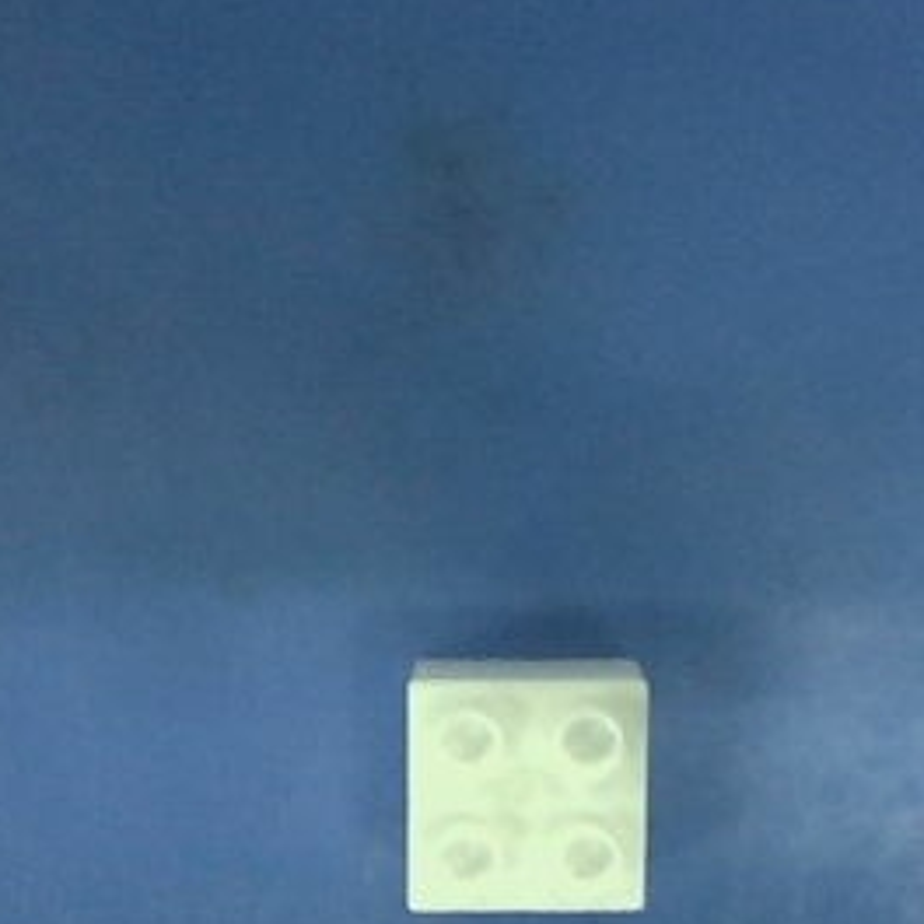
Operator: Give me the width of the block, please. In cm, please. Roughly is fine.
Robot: 3 centimetres.
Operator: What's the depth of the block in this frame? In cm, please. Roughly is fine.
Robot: 23 centimetres.
